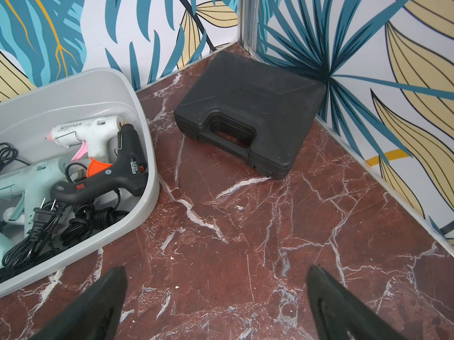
1. How far ahead of your fingertips is the box at (150, 165), counting only the way the gripper faces? Roughly is fine.
approx. 19 cm
2. What direction, left or right, puts the gripper in line with the box at (150, 165)?
left
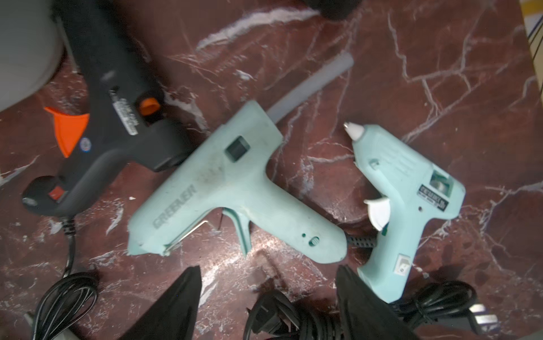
3. How far ahead of your fingertips is the big mint glue gun at (235, 189), counting only the way the gripper faces? Roughly is fine.
approx. 6 cm
4. What direction, left or right, puts the gripper in line with the big mint glue gun at (235, 189)?
left
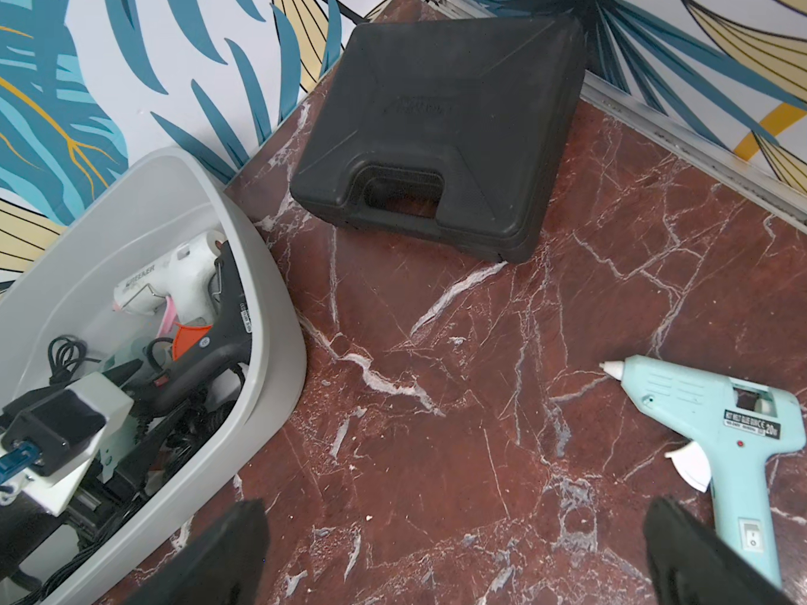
5. How far ahead of your fingertips is the teal glue gun at (718, 417), counting only the way the gripper faces? Roughly is fine.
approx. 13 cm
6. What direction, left or right, puts the gripper in line with the teal glue gun at (718, 417)?
right
